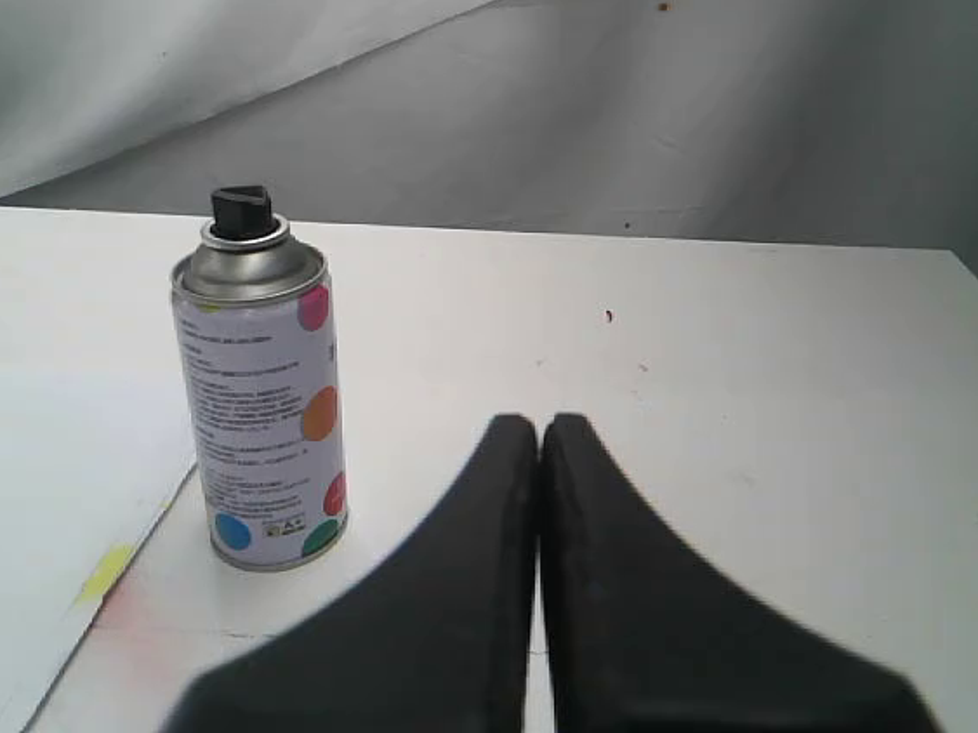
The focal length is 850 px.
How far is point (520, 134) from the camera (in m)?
0.976
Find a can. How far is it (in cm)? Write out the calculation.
Pixel: (261, 403)
Edges: (241, 186), (276, 570)
Apparent size = √((276 − 241)² + (570 − 186)²) = 386 px
Actual size ≈ 16.5 cm
Depth = focal length × actual size ÷ apparent size = 850 × 16.5 ÷ 386 = 36.3 cm
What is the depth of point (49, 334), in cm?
53.6
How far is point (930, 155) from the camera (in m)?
1.007
